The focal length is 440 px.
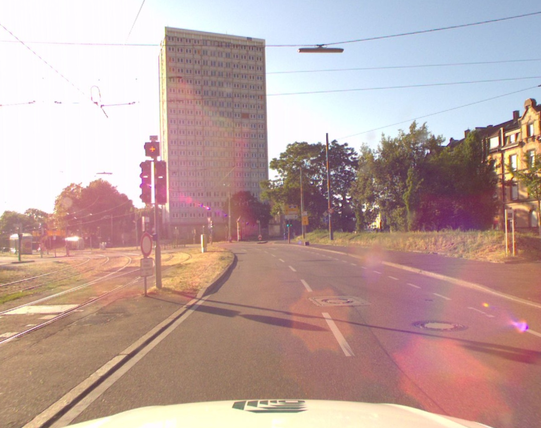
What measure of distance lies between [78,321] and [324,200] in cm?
7037

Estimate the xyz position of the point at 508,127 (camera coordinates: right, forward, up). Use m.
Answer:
(32.64, 62.06, 11.66)

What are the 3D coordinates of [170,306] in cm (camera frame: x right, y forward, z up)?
(-217, 956, -199)

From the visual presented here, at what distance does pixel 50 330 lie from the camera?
23.6ft

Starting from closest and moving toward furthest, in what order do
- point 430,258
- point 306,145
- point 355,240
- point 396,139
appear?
point 430,258 → point 355,240 → point 396,139 → point 306,145

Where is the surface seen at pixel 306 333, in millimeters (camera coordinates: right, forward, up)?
(561, 6777, -1815)

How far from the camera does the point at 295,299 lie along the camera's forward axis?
10.1m

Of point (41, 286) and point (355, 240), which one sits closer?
point (41, 286)

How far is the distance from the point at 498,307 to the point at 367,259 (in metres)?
14.6

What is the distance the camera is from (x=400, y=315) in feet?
26.5

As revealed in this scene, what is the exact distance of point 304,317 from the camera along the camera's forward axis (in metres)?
7.97

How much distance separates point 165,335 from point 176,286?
5.63m

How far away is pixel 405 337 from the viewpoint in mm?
6427

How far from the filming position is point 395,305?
912cm

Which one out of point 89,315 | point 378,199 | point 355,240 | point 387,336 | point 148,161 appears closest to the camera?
point 387,336

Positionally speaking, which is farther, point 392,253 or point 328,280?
point 392,253

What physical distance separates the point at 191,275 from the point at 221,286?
11.9ft

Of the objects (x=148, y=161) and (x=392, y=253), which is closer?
(x=148, y=161)

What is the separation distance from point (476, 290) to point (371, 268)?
6.96 m

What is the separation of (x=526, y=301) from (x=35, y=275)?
18833 millimetres

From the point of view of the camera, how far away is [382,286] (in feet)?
40.2

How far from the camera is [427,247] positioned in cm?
2546

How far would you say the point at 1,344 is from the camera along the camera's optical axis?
20.5 ft
